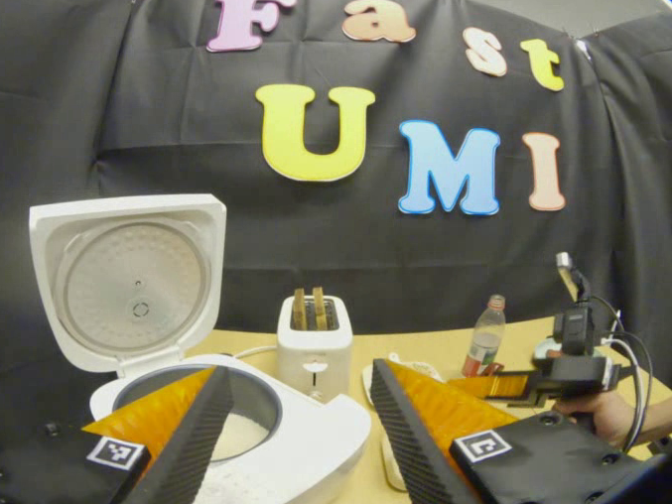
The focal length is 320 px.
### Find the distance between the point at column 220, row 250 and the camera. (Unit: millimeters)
About 437 mm.

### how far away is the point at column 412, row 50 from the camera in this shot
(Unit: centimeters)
About 83.1 cm.

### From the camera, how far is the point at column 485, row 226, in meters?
About 0.954 m.

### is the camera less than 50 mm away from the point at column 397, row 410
No.

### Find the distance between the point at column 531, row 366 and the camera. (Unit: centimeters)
About 63.9 cm.

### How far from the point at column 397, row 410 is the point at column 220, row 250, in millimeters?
About 388 mm.

